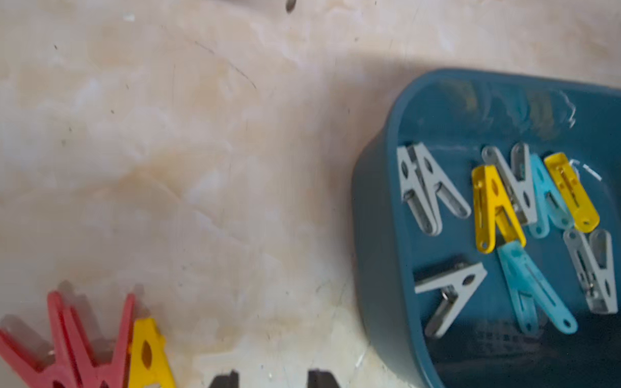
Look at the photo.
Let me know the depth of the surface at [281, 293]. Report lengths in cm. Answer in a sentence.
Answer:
The estimated depth of the surface at [281, 293] from the camera is 19.5 cm.
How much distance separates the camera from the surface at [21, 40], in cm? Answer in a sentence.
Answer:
In this image, the depth of the surface at [21, 40] is roughly 17.6 cm.
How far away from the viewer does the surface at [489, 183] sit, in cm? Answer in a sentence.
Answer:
Measured from the camera, the surface at [489, 183] is 24.7 cm away.
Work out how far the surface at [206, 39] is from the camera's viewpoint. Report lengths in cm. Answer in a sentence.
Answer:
In this image, the depth of the surface at [206, 39] is roughly 21.7 cm.
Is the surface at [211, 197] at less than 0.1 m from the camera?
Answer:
Nope.
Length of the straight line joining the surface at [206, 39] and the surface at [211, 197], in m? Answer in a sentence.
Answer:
In the real scene, the surface at [206, 39] and the surface at [211, 197] are separated by 0.099 m, point to point.
